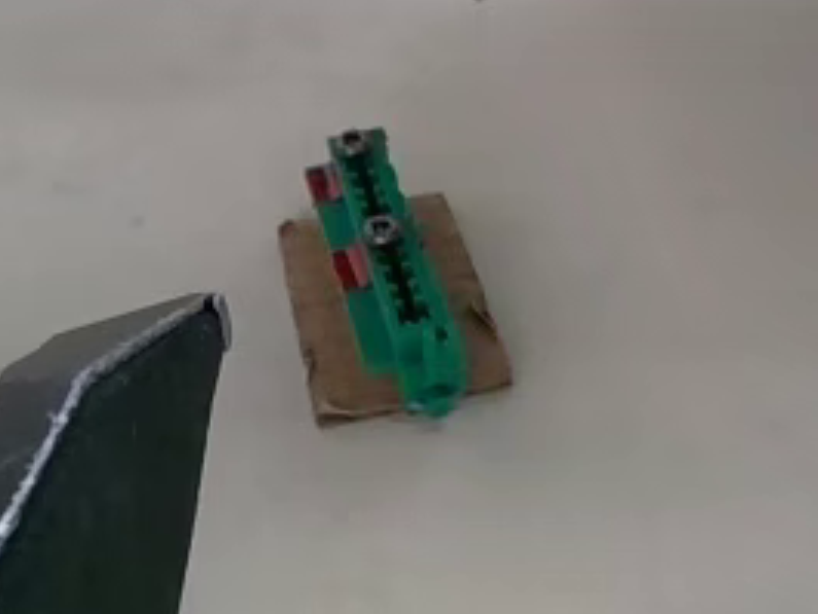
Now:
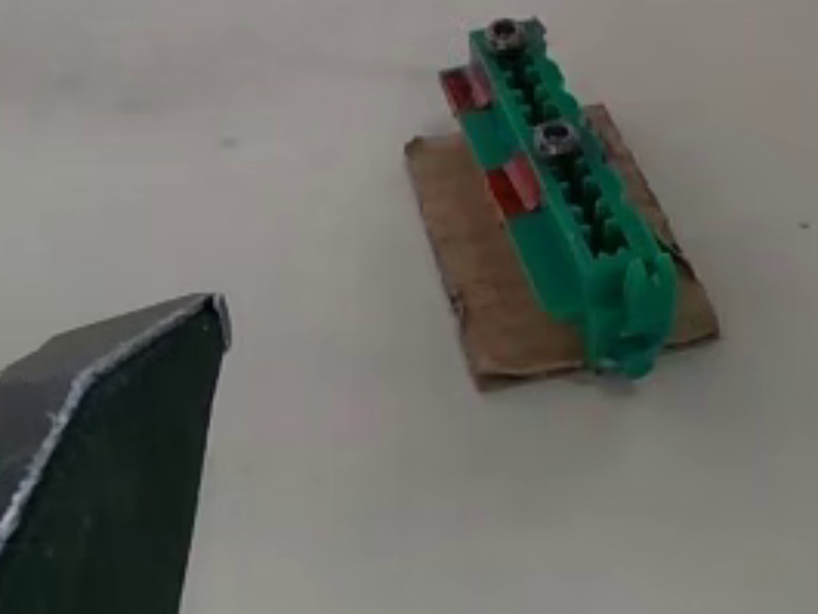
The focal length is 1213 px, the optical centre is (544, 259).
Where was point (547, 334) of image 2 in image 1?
[372, 383]
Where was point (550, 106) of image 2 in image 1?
[383, 202]
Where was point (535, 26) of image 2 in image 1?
[378, 134]
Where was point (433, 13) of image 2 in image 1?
[312, 112]
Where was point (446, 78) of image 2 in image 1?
[309, 174]
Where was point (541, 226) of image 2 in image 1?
[368, 299]
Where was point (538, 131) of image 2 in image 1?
[369, 223]
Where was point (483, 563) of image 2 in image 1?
[306, 560]
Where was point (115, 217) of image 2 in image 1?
[40, 285]
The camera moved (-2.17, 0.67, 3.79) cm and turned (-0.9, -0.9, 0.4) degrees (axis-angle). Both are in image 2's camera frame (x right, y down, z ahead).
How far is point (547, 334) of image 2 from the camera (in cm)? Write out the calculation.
Same point in image 1: (372, 383)
Lens distortion: small
Without the rotation = (372, 383) rotated by (0.9, 0.9, -0.4) degrees = (392, 365)
Parallax in x = 392 − 547 = -155 px
Pixels from centre = 392 − 544 = -152 px
Depth = (focal length × move right − pixels from centre × move ahead) ÷ parallax = (1213 × (-2.17) − (-152) × 3.79) ÷ (-155) = (-2632.21 − (-576.08)) ÷ (-155) = -2056.13 ÷ (-155) = 13.3 cm
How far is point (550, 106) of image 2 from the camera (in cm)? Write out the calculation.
Same point in image 1: (383, 202)
Lens distortion: small
Without the rotation = (383, 202) rotated by (0.9, 0.9, -0.4) degrees = (402, 184)
Parallax in x = 402 − 550 = -148 px
Pixels from centre = 402 − 544 = -142 px
Depth = (focal length × move right − pixels from centre × move ahead) ÷ parallax = (1213 × (-2.17) − (-142) × 3.79) ÷ (-148) = (-2632.21 − (-538.18)) ÷ (-148) = -2094.03 ÷ (-148) = 14.1 cm
